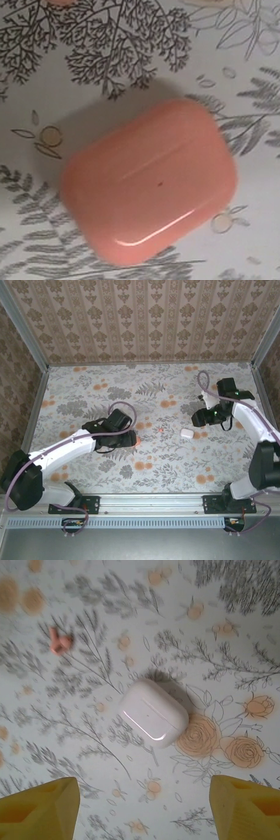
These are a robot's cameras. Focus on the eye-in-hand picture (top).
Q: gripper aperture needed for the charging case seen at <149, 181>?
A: 5.8 centimetres
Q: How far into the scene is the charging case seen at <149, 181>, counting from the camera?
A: 15.7 centimetres
